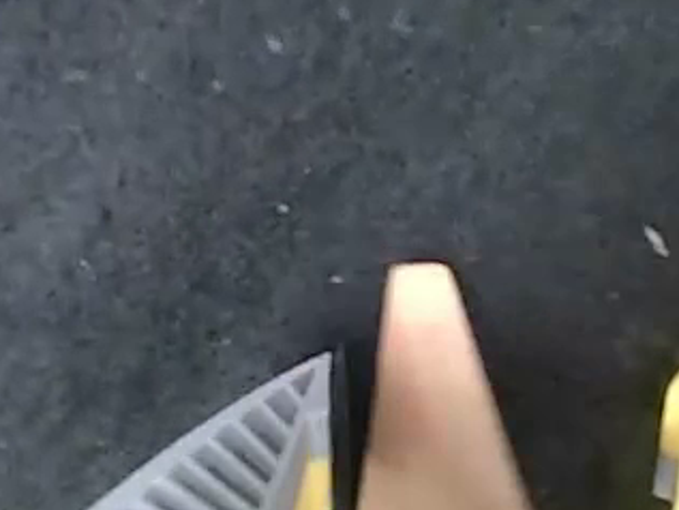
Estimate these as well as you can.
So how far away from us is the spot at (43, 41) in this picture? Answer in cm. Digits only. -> 10.4
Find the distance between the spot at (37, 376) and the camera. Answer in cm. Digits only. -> 11.6
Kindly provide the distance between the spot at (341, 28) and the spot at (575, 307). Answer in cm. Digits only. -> 4.2
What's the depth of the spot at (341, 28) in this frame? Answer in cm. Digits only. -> 10.4
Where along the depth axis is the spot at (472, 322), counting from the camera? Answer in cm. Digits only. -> 11.4
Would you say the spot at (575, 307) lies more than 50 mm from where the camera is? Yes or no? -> Yes
